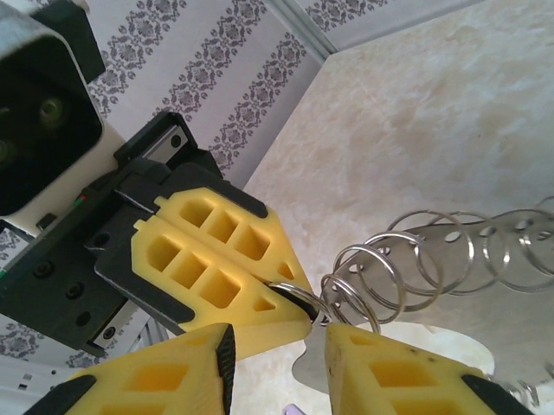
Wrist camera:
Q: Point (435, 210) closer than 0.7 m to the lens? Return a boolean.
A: true
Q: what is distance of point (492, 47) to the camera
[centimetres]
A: Its depth is about 41.5 cm.
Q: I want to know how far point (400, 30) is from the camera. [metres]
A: Estimated at 0.625 m.
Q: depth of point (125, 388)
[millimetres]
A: Its depth is about 61 mm.
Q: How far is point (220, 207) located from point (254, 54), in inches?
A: My estimate is 29.0 in.
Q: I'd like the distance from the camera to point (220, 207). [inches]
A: 4.8 in, roughly.
